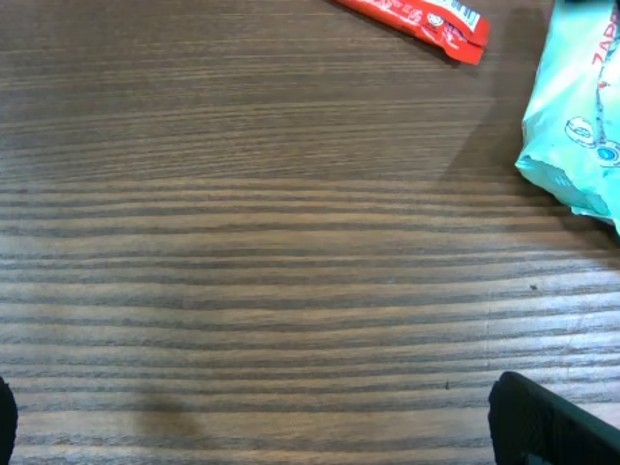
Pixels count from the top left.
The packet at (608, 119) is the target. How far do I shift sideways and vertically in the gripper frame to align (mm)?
Move the gripper 142 mm right and 40 mm up.
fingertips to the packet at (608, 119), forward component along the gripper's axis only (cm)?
Roughly 11.2 cm ahead of the tips.
